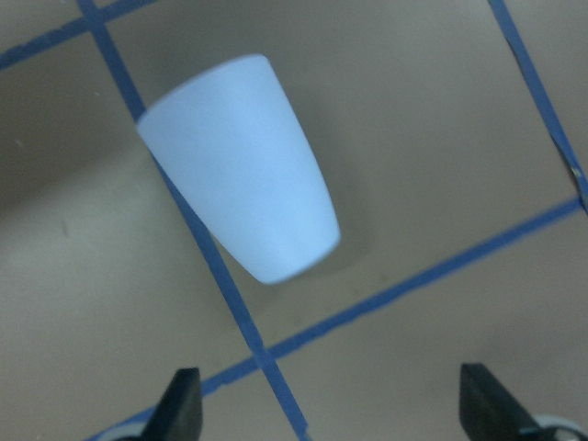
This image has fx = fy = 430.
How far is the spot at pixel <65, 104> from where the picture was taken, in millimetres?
263 mm.
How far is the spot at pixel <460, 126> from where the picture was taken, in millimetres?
283 mm.
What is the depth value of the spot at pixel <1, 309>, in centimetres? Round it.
26 cm.
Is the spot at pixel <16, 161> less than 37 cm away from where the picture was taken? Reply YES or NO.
YES.
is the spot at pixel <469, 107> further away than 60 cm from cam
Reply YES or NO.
NO.
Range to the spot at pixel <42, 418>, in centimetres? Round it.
26 cm.
